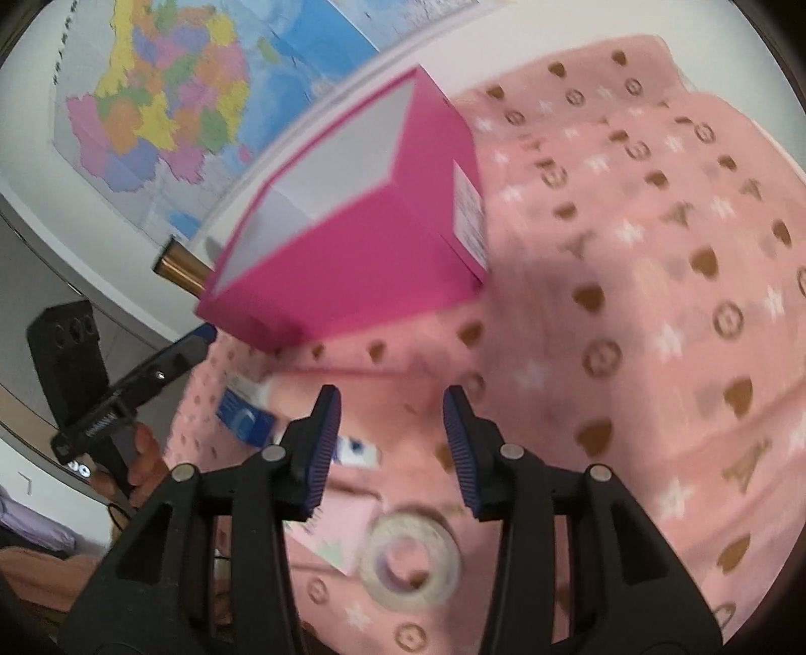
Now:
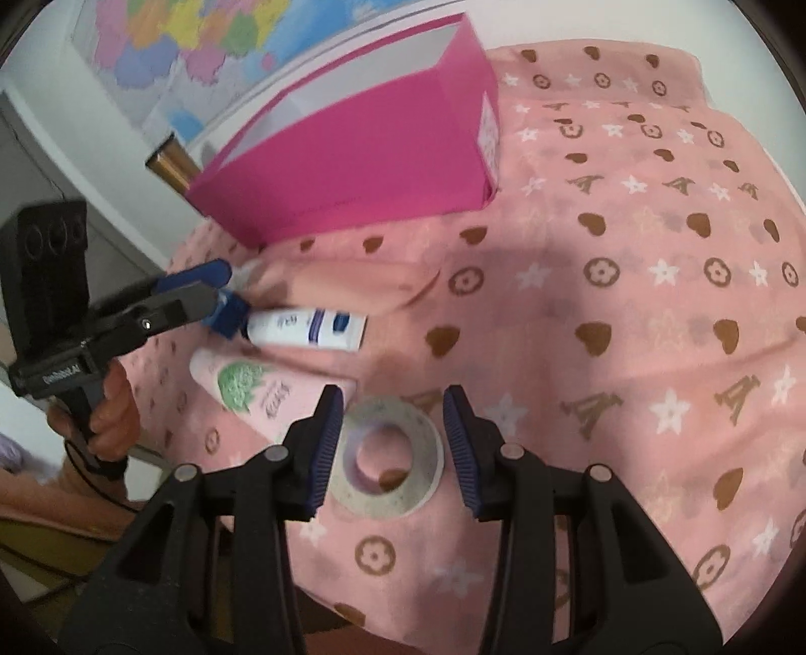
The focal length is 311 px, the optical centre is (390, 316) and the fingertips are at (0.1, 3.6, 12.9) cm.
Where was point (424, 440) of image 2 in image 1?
[443, 551]
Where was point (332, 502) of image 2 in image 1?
[371, 599]
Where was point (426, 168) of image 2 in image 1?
[410, 275]
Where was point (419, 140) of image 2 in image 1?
[395, 253]
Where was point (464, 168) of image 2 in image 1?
[447, 264]
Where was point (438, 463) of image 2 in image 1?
[456, 567]
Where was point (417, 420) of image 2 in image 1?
[436, 535]
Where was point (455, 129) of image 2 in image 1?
[424, 235]
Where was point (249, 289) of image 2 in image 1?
[273, 406]
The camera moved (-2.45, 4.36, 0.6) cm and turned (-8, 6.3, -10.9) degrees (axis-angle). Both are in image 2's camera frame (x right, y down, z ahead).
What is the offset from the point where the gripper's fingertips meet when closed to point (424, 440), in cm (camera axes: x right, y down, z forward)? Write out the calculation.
In image 1: (443, 551)
Lens distortion: large, but it has little effect on this depth
Without the rotation = (443, 551) rotated by (8, -6.3, 10.9) degrees = (368, 490)
Shift in x = 368 − 424 = -56 px
Pixels from centre = 368 − 390 = -22 px
Depth = (focal length × move right − pixels from centre × move ahead) ÷ shift = (311 × (-2.45) − (-22) × 0.6) ÷ (-56) = (-761.95 − (-13.2)) ÷ (-56) = -748.75 ÷ (-56) = 13.4 cm
Right of the camera ≈ 1.6 cm
Down from the camera ≈ 5.7 cm
Offset = (right, down, depth) − fingertips = (1.6, 5.7, 13.4) − (0.1, 3.6, 12.9) = (1.5, 2.1, 0.5) cm
If I closed now, would that point be between the fingertips? no
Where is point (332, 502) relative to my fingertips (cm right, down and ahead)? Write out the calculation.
In image 1: (371, 599)
Lens distortion: too large to triangulate
Estimated depth ≈ 13.5 cm
Right of the camera ≈ -2.9 cm
Down from the camera ≈ 9.5 cm
Offset = (right, down, depth) − fingertips = (-2.9, 9.5, 13.5) − (0.1, 3.6, 12.9) = (-3.0, 5.9, 0.6) cm
If I closed now, would that point be between the fingertips? no
